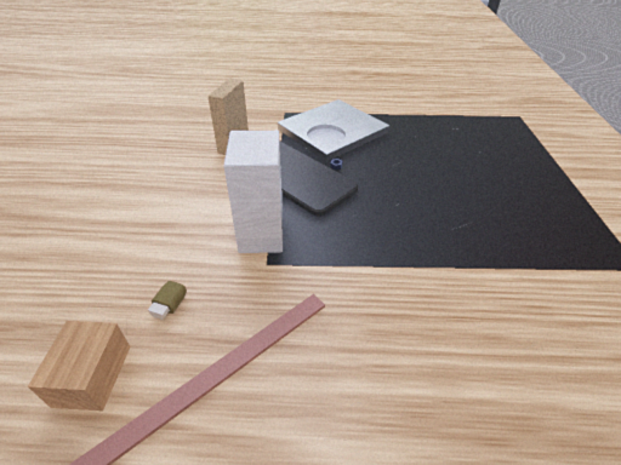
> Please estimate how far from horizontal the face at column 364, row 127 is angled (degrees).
0
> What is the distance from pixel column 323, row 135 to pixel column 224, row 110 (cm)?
13.4
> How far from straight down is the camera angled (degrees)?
46
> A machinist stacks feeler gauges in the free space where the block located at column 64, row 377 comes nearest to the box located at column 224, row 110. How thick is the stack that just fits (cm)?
26.2
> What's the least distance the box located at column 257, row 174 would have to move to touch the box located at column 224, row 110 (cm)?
11.4
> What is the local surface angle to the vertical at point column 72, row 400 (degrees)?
0
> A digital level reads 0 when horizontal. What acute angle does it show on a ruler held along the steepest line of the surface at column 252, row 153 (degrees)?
0
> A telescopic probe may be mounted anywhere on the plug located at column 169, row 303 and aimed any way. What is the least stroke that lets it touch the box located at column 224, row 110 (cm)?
20.6
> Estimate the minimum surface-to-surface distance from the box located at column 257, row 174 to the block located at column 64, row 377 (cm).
11.7
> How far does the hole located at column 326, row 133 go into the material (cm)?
0.6
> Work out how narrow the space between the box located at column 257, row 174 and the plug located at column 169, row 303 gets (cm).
5.9
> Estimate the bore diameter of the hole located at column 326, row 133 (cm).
5.0
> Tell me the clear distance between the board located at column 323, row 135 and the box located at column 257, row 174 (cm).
11.1
